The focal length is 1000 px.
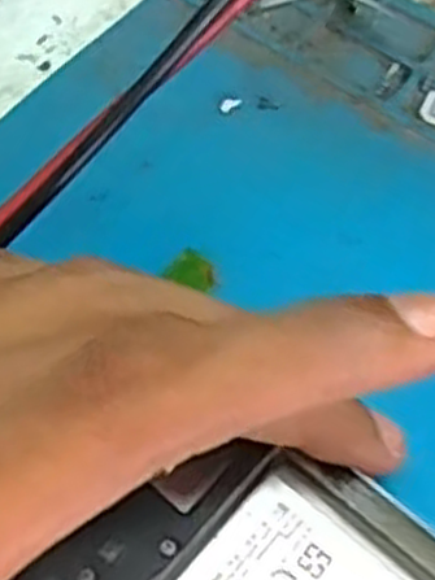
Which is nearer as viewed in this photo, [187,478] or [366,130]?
[187,478]

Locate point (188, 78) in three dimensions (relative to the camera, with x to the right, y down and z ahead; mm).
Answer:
(-6, -47, 220)

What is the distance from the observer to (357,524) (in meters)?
0.166

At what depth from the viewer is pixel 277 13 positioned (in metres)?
0.232

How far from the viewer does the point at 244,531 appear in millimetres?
164

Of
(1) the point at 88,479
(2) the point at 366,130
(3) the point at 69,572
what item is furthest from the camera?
(2) the point at 366,130

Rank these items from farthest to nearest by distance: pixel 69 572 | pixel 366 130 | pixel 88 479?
1. pixel 366 130
2. pixel 69 572
3. pixel 88 479

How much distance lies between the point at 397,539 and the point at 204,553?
0.031 meters

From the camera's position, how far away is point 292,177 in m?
0.210

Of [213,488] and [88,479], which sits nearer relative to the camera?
[88,479]

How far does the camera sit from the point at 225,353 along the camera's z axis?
0.114m

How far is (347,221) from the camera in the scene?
0.205 m

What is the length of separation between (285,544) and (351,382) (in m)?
0.053

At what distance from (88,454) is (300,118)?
0.126m

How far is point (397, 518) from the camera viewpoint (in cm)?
16.7

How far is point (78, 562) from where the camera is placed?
16.3 centimetres

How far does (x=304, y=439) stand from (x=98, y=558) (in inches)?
1.49

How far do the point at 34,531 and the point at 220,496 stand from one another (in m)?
0.059

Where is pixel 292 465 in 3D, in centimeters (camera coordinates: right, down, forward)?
(1.3, 2.9, 17.1)

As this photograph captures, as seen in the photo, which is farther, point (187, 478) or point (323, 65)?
point (323, 65)

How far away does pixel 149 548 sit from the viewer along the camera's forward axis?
0.163 m

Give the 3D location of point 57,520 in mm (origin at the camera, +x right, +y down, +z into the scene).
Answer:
(-18, 26, 114)

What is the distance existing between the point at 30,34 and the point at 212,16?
0.079 m
